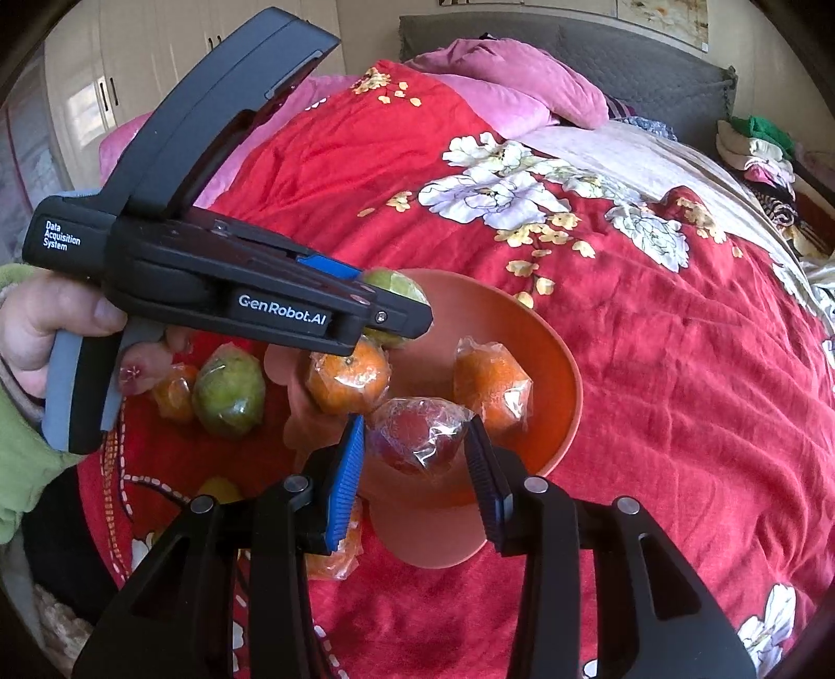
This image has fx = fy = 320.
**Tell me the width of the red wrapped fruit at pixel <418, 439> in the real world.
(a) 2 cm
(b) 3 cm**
(b)

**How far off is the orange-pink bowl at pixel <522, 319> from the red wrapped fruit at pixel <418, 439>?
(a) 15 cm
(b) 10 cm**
(b)

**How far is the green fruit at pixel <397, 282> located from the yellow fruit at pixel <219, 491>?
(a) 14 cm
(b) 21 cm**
(a)

